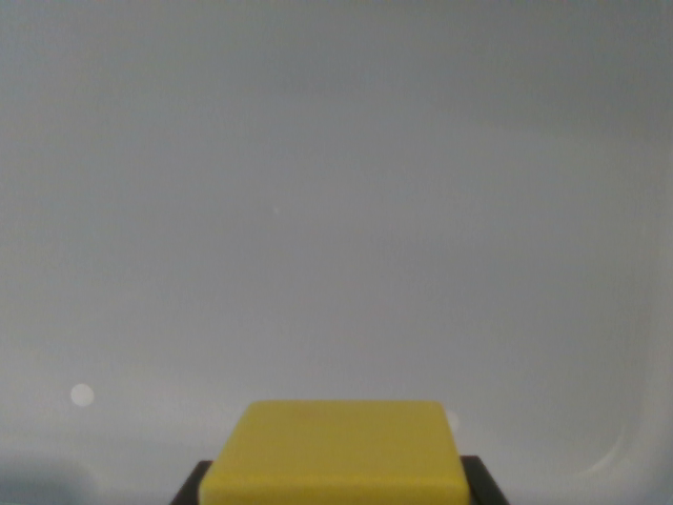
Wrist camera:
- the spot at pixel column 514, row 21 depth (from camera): 381 millimetres
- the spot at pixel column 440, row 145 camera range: 395 millimetres
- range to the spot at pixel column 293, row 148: 403 millimetres
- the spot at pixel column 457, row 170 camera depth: 396 millimetres
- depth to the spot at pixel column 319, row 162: 403 millimetres
